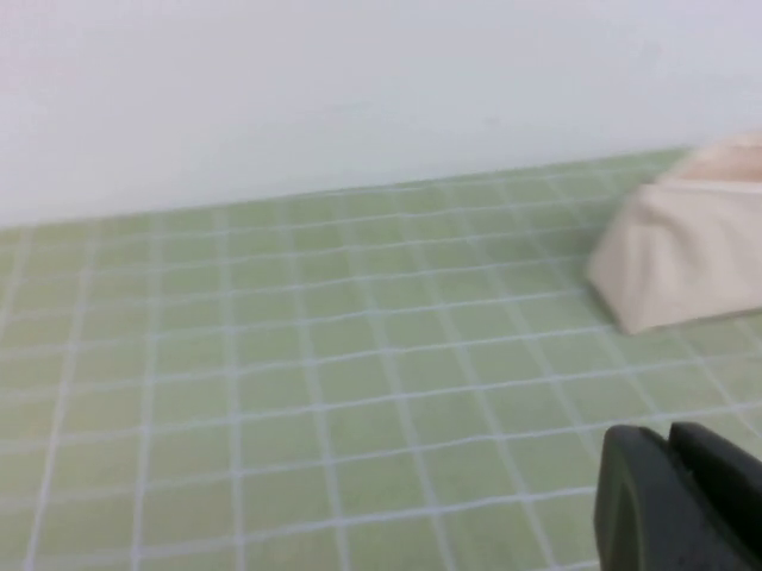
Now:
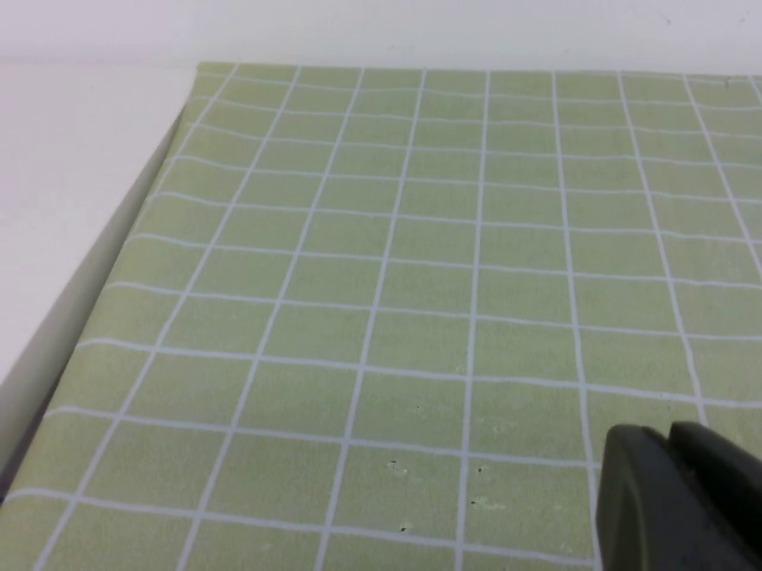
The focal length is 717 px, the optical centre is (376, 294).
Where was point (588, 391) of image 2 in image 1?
[343, 529]
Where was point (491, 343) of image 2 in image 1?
[254, 500]
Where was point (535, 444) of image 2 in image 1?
out of view
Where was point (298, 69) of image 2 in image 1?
[28, 229]
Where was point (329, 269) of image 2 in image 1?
[88, 457]
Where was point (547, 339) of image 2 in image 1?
[303, 483]
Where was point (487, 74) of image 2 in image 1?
[221, 208]
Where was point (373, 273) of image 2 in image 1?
[134, 451]
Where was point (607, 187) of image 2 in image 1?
[340, 312]
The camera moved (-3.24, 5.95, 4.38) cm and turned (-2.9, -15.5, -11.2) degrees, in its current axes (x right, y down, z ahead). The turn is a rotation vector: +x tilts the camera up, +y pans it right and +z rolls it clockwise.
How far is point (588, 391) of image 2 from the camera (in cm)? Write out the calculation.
Match in image 1: (343, 529)
Lens distortion: small
With the camera's turn undone = (343, 529) rotated by (2.9, 15.5, 11.2) degrees = (495, 501)
Shift in y = 501 - 391 = 110 px
Pixels from centre = 501 - 294 = 207 px
Depth = (focal length * move down - pixels from centre * move ahead) / shift = (717 * 5.95 - 207 * 4.38) / 110 = (4266.15 - 906.66) / 110 = 3359.49 / 110 = 30.5 cm
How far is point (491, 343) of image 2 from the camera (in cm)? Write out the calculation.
Match in image 1: (254, 500)
Lens distortion: small
With the camera's turn undone = (254, 500) rotated by (2.9, 15.5, 11.2) degrees = (415, 450)
Shift in y = 450 - 343 = 107 px
Pixels from centre = 450 - 294 = 156 px
Depth = (focal length * move down - pixels from centre * move ahead) / shift = (717 * 5.95 - 156 * 4.38) / 107 = (4266.15 - 683.28) / 107 = 3582.87 / 107 = 33.5 cm
